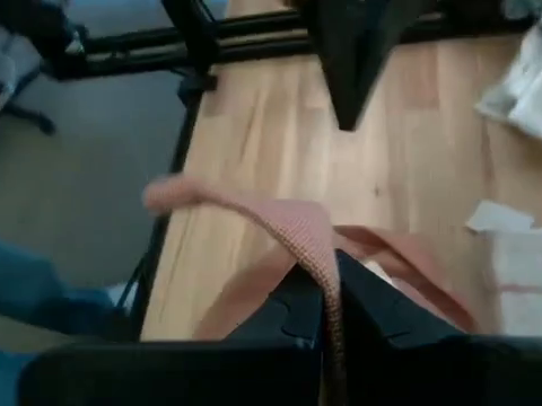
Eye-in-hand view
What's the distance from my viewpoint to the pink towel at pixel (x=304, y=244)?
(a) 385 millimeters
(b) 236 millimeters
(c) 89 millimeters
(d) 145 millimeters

(c)

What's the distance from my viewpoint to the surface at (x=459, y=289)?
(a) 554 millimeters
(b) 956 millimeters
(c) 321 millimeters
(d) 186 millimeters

(c)

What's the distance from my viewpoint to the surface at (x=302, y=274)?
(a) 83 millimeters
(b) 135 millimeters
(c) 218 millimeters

(a)

